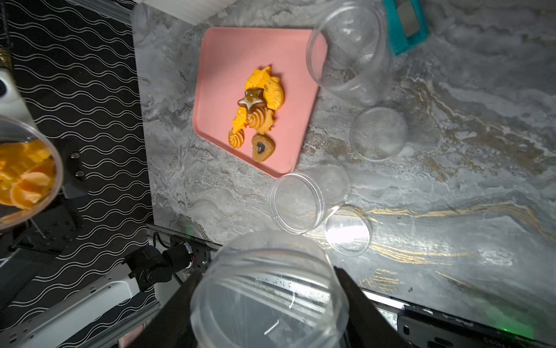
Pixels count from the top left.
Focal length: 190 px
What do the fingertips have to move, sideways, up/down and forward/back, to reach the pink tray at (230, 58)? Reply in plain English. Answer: 83 mm left, 101 mm up and 388 mm forward in the hand's frame.
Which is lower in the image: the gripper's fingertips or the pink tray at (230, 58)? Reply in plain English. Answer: The gripper's fingertips are lower in the image.
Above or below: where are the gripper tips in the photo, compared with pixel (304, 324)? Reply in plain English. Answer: In the photo, the gripper tips are above pixel (304, 324).
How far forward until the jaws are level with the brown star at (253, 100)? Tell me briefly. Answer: 277 mm forward.
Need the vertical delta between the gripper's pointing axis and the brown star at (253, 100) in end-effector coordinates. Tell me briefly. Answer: Nudge it 40 mm up.
